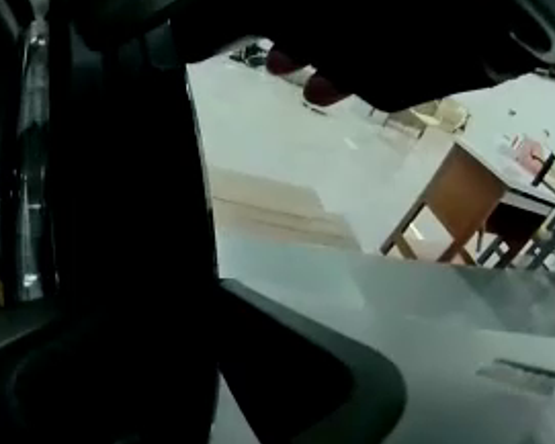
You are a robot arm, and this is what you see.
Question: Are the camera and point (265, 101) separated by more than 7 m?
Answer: No.

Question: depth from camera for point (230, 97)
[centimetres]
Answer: 284.8 cm.

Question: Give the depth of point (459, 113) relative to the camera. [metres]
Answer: 4.532 m.

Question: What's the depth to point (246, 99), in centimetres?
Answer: 296.2 cm.

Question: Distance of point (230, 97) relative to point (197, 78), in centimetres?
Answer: 47.7 cm.

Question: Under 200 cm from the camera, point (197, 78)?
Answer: No.

